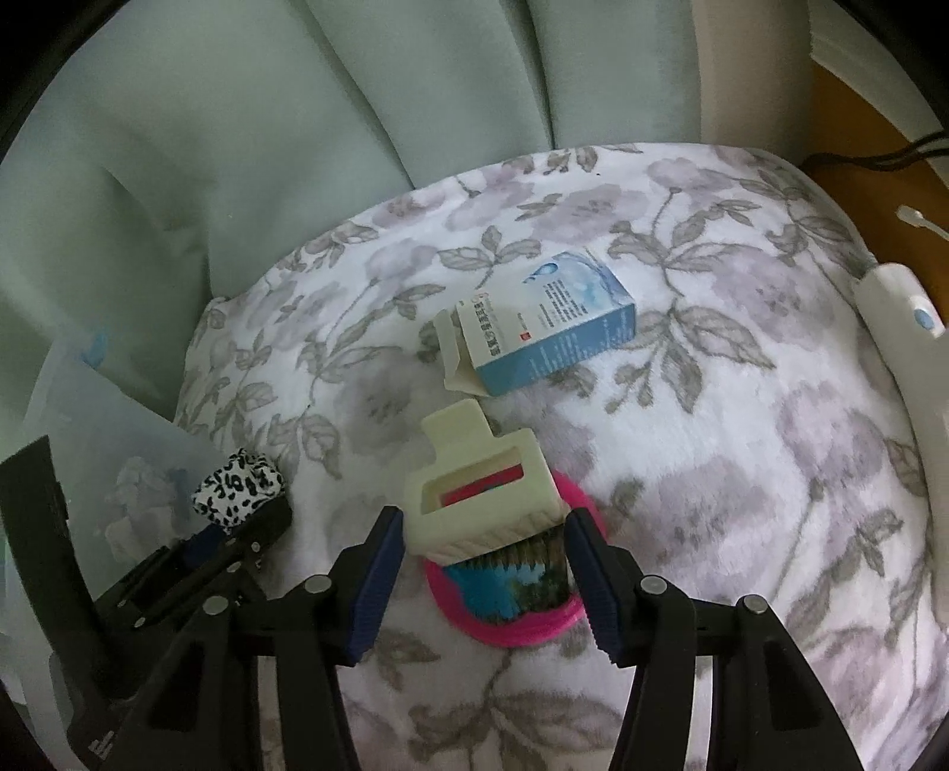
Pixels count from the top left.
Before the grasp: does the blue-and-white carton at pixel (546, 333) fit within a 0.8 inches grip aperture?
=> No.
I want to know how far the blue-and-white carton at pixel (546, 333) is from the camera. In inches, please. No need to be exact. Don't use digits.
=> Five inches.
